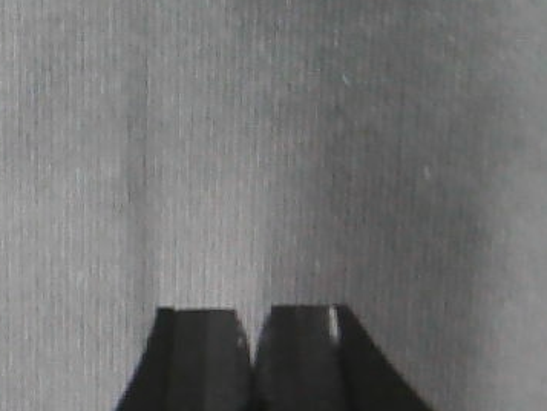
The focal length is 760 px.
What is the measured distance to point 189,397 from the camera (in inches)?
3.54

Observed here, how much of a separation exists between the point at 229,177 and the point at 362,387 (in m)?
0.13

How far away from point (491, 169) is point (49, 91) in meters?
0.12

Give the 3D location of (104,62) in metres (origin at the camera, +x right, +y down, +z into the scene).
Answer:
(-0.047, -0.040, 0.208)

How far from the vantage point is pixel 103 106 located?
0.21m

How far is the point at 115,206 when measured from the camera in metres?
0.22

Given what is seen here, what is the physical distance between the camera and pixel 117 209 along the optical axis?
21.8 cm

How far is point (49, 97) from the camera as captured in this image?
0.21m

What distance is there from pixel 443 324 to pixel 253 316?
2.13 inches

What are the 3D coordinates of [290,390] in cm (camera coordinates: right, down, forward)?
(0.2, 2.2, 9.3)

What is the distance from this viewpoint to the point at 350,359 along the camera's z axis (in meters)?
0.10

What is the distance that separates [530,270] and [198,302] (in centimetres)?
9.5

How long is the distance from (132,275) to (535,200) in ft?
0.38

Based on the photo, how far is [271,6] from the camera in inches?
8.08

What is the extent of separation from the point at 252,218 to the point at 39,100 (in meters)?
0.07

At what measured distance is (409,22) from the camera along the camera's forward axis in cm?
20.5

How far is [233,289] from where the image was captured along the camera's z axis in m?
0.22

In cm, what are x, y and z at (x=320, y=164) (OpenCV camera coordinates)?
(1.3, -1.2, 21.4)
